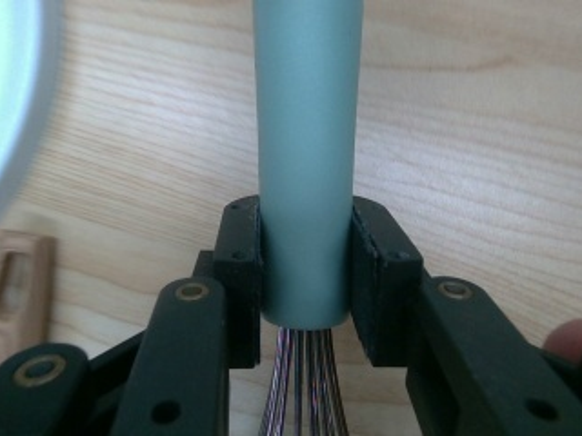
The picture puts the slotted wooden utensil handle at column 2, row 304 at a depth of five inches.
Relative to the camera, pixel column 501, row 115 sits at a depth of five inches.
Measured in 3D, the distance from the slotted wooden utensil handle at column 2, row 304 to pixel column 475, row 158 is seven inches.
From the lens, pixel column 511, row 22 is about five inches away.
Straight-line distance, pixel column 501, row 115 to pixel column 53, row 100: six inches.
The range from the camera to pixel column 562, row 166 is five inches.
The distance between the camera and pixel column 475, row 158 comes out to five inches.
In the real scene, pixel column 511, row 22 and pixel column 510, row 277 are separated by three inches, point to point.
